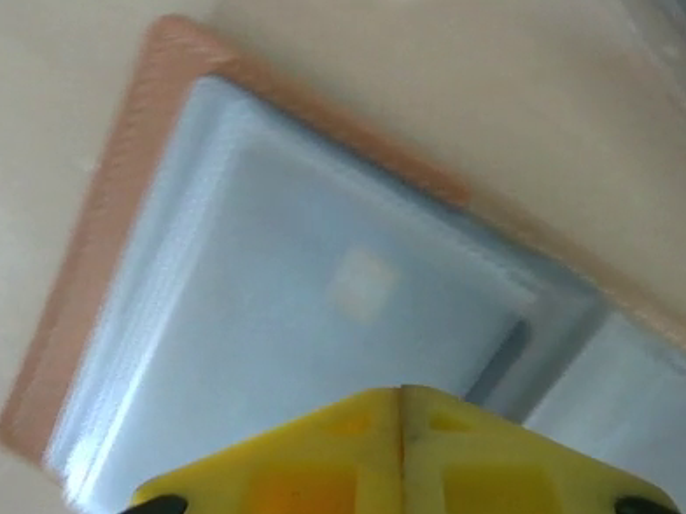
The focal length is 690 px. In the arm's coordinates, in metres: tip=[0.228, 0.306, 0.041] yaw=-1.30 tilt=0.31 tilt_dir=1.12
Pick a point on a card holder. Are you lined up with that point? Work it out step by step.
Card holder: pixel (116, 214)
Spot straight below the gripper: (425, 363)
Error right in the picture ≈ -0.060 m
Error up in the picture ≈ 0.017 m
Picture right, in the arm's axes = (cos(yaw), sin(yaw)) = (cos(-1.30), sin(-1.30)) = (0.267, -0.964)
Picture up, in the arm's axes = (-sin(yaw), cos(yaw)) = (0.964, 0.267)
Move = error right × picture right + error up × picture up = -0.060 × (0.267, -0.964) + 0.017 × (0.964, 0.267) = (0.000, 0.062) m
New position = tip + move = (0.228, 0.306) + (0.000, 0.062) = (0.228, 0.368) m
Distance to move = √(0.000² + 0.062²) = 0.062 m
Lined up (within 0.02 m)? 0.062 ≥ 0.02, so no
